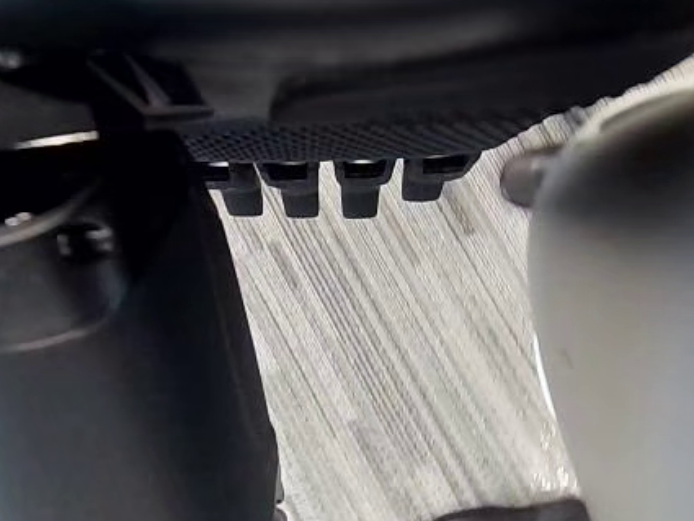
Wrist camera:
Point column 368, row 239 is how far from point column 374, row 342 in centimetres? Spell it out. thirteen centimetres
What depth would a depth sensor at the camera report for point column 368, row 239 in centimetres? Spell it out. sixty-one centimetres
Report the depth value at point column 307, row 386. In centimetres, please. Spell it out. sixty-three centimetres
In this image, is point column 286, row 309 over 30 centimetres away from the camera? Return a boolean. true
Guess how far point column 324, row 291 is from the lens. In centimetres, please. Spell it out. sixty-two centimetres
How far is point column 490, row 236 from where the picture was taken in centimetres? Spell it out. fifty-nine centimetres
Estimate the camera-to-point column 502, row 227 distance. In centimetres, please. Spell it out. fifty-eight centimetres
